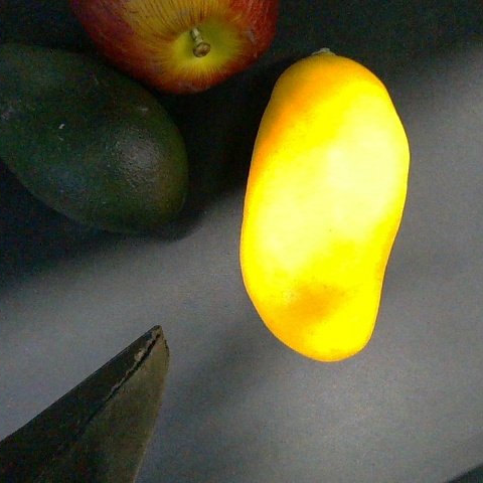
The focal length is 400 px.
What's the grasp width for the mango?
About 2.3 inches
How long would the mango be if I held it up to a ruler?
About 4.4 inches
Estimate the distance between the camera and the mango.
About 5.3 inches
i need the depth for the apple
About 5.5 inches
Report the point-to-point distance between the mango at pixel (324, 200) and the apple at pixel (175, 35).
About 3.1 inches
